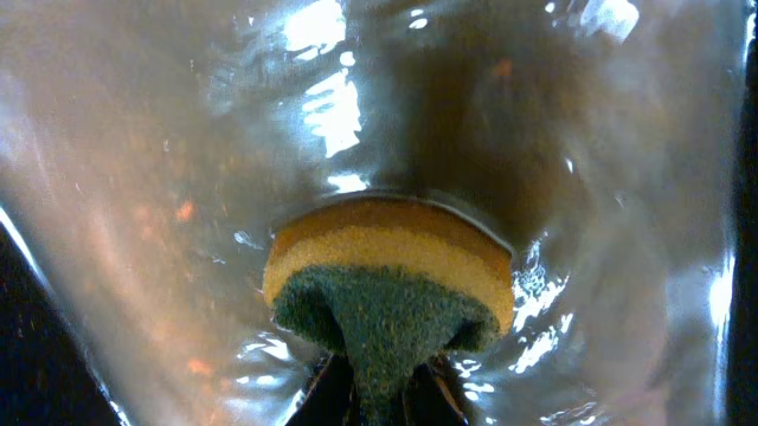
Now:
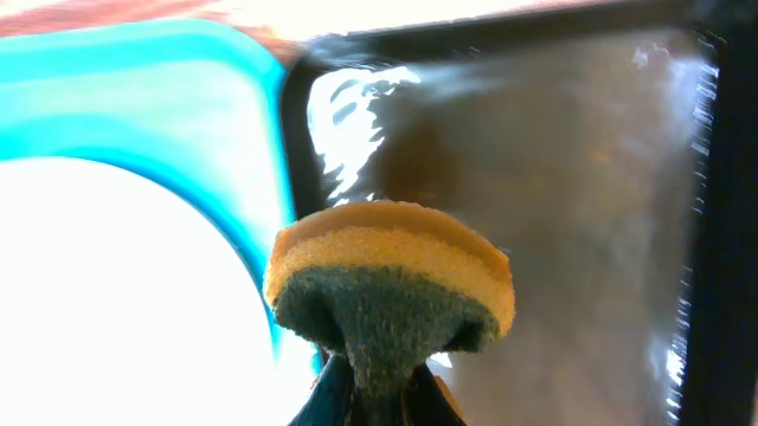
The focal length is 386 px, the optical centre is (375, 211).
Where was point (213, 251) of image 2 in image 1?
out of view
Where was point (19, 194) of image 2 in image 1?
out of view
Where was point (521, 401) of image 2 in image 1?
out of view
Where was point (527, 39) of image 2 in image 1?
out of view
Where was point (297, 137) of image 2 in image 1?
out of view
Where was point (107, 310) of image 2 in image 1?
out of view
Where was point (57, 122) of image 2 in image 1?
out of view
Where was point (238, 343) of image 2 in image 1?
out of view
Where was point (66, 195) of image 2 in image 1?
out of view
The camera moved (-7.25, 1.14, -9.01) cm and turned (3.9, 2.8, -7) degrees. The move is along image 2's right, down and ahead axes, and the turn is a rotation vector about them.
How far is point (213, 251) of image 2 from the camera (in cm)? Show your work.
Match in image 1: out of view, so can't triangulate
Depth ~ 19.7 cm
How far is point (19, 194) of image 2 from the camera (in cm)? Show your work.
Match in image 1: out of view, so can't triangulate
Depth ~ 19.5 cm
